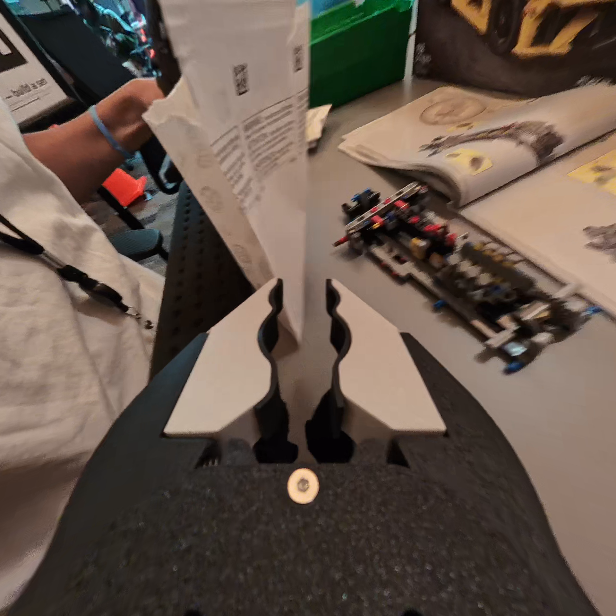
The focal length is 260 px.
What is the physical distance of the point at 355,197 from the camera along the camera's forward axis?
0.28 metres

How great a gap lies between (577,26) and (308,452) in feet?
1.67

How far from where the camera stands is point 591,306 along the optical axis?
0.18 metres

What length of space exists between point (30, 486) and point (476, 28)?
68.1 cm

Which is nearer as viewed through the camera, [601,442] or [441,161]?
[601,442]

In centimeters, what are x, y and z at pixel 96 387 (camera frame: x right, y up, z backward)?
(-16.3, -6.1, -19.9)

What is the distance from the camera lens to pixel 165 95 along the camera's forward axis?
0.971ft

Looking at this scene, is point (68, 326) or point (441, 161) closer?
point (68, 326)

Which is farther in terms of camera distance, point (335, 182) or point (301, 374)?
point (335, 182)

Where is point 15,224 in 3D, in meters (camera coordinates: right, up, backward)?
(-0.232, 0.066, -0.205)

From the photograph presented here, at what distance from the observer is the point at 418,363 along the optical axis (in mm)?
82

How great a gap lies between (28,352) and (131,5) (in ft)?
20.75

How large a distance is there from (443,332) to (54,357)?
11.15 inches

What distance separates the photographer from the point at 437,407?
0.07m

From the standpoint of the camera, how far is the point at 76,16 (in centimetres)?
109.7

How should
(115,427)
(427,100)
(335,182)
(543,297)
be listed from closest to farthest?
(115,427) < (543,297) < (335,182) < (427,100)

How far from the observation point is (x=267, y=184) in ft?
0.49

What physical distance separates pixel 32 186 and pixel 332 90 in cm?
48.5

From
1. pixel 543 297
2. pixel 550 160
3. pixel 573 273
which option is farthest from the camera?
pixel 550 160

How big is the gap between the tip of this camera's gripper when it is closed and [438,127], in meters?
0.37

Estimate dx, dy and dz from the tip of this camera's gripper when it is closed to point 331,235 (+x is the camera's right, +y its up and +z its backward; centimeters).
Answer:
(2.8, 6.8, -14.5)

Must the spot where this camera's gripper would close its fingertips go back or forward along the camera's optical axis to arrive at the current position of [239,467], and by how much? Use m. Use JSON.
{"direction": "back", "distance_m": 0.100}

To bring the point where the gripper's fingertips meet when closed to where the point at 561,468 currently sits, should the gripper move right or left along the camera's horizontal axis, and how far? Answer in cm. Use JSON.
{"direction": "right", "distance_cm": 13.8}

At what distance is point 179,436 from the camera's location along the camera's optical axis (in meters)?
0.06

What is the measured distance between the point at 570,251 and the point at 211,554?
0.29 meters

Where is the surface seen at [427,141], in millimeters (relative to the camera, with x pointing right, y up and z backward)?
(160, 222, -344)

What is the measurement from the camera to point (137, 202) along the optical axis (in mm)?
2313
